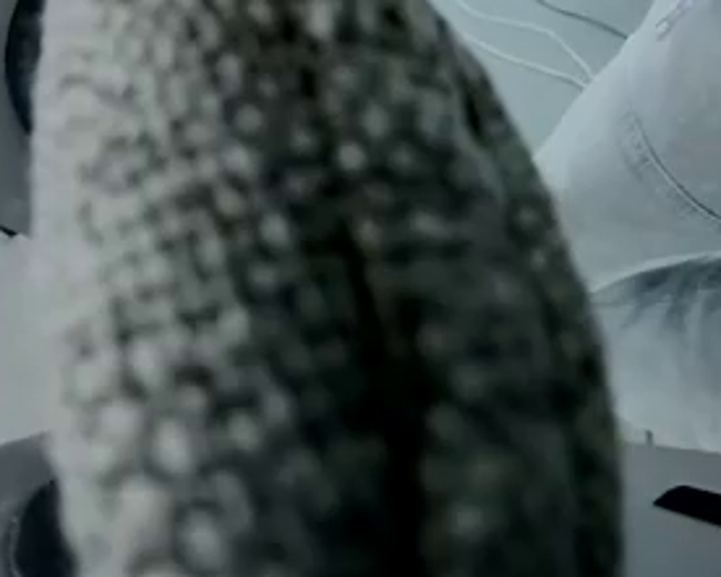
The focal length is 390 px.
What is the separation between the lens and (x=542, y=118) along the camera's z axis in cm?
94.0

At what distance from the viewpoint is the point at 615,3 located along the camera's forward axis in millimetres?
1015

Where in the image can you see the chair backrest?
[312, 317]

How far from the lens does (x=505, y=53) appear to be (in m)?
0.970

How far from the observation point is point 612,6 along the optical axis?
1013 millimetres

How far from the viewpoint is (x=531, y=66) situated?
3.163 ft

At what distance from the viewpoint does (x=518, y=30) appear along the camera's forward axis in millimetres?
988
